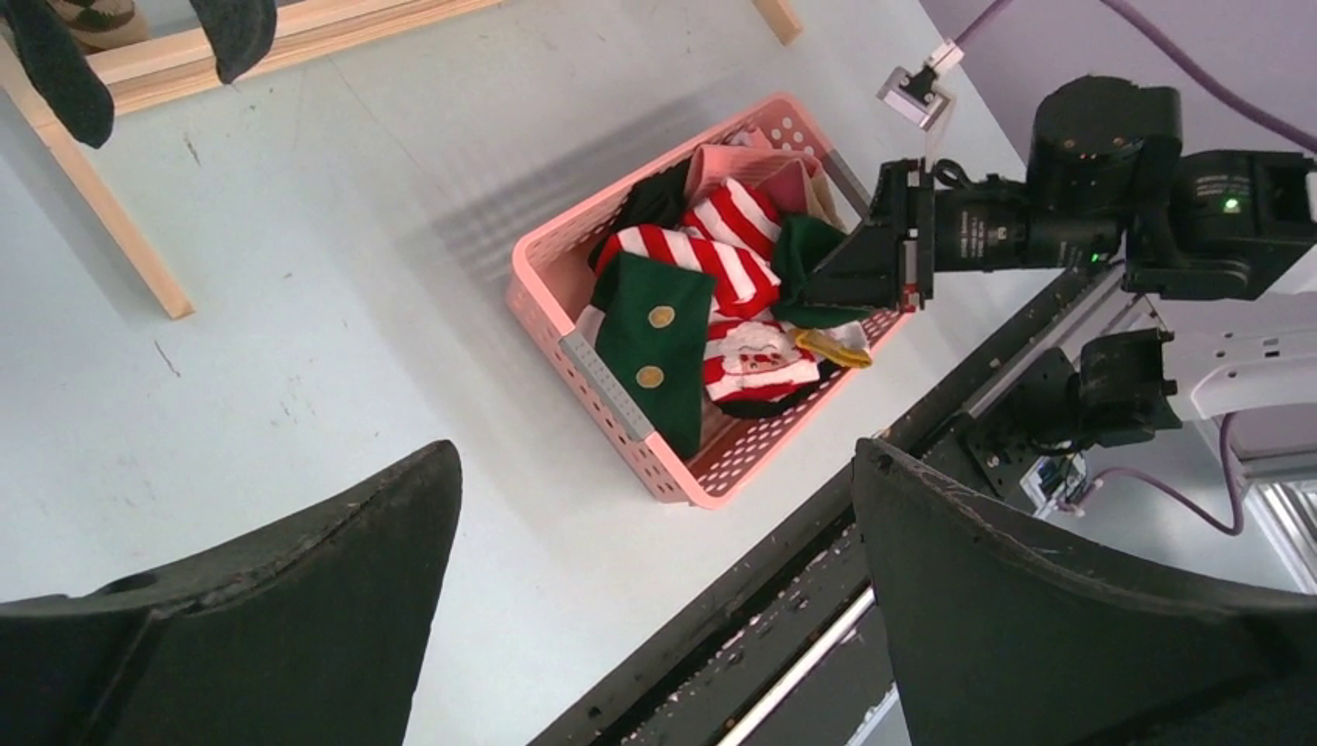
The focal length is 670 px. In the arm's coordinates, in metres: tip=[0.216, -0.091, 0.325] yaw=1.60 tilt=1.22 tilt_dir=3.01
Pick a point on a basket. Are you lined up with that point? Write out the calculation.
Basket: pixel (550, 303)
Where the gripper would land if lowered vertically: (467, 542)
Gap right in the image ≈ 0.027 m
Gap up in the image ≈ 0.137 m
Image right, in the arm's axes = (cos(yaw), sin(yaw)) = (cos(1.60), sin(1.60)) = (-0.029, 1.000)
Image up, in the arm's axes = (-sin(yaw), cos(yaw)) = (-1.000, -0.029)
Move = gap right · image right + gap up · image up = 0.027 · (-0.029, 1.000) + 0.137 · (-1.000, -0.029) = (-0.138, 0.023) m
Target = tip + move = (0.216, -0.091) + (-0.138, 0.023) = (0.078, -0.068) m
Length of the move = √((-0.138)² + 0.023²) = 0.140 m
Lined up (within 0.02 m)? 0.140 ≥ 0.02, so no
